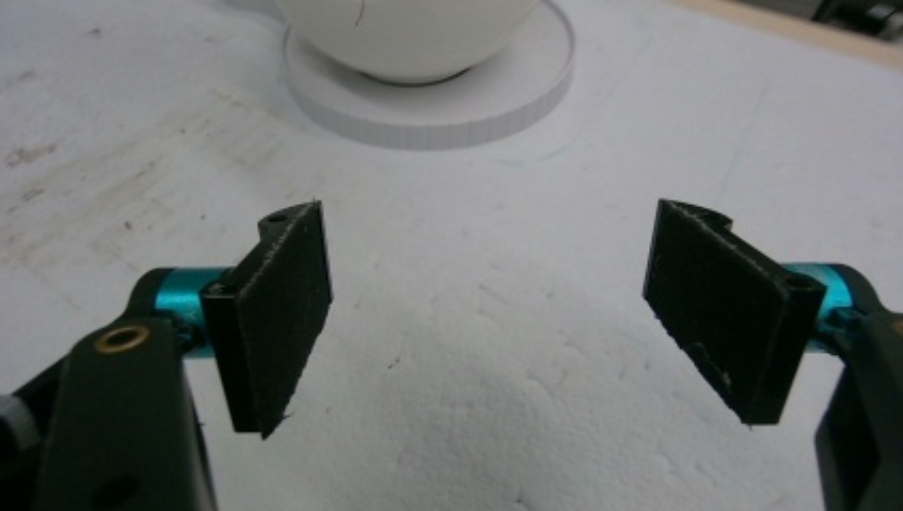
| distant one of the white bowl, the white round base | the white round base |
